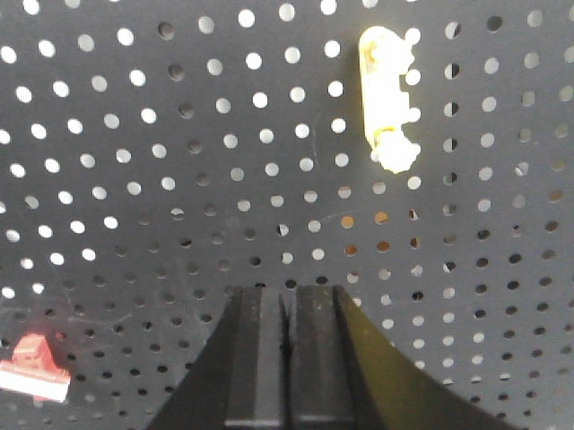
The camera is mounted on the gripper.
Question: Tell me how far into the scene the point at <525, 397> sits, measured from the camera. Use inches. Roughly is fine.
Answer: Around 10 in

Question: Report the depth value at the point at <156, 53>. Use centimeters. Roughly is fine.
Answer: Around 18 cm

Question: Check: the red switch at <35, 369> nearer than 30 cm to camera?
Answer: Yes

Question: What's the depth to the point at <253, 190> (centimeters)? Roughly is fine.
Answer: Around 20 cm

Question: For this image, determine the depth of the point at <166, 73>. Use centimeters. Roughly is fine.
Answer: Around 18 cm

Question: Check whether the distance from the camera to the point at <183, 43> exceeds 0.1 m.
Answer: Yes

